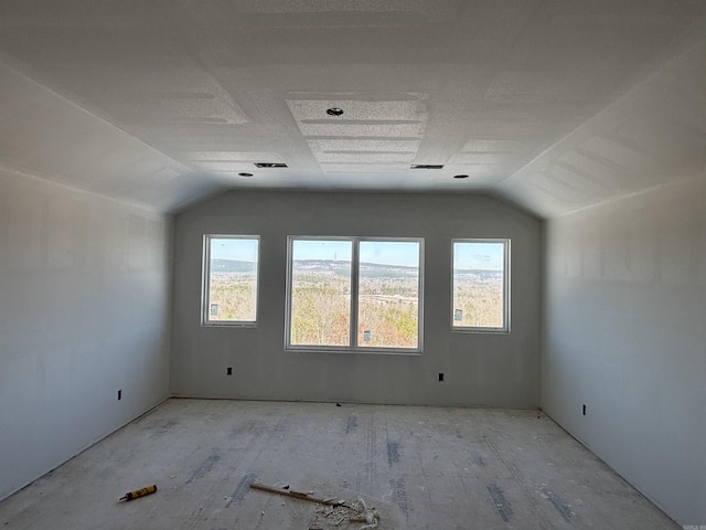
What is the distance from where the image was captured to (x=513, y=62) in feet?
6.39

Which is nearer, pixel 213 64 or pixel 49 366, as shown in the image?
pixel 213 64

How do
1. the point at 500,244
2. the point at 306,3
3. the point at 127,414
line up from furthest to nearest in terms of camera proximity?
the point at 500,244, the point at 127,414, the point at 306,3

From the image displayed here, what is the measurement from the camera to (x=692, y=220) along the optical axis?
272 cm

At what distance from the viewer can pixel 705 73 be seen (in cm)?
180

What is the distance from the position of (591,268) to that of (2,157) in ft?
15.9

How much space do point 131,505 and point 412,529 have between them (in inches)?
75.8

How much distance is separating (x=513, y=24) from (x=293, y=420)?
4.21m

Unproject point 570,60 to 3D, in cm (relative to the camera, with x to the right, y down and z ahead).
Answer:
(100, -94, 191)

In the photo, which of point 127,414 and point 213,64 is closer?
point 213,64

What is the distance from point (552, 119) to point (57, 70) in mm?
2812

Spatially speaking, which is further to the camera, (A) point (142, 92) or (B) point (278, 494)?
(B) point (278, 494)

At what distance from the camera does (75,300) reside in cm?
362

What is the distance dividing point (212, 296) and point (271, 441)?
2234 millimetres

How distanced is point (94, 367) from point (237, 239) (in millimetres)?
2280

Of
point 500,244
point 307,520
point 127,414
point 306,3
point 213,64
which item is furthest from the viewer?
point 500,244

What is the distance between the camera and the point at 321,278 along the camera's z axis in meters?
5.48

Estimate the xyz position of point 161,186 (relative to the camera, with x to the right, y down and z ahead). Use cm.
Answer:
(-202, -83, 436)

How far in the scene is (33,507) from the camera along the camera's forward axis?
2.80 meters

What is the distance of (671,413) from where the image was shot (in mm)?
2854

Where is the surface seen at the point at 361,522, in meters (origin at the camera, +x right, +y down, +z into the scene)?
(0.05, 1.69, 2.71)

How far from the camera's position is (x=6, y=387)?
2889mm

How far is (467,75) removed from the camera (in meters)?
2.09
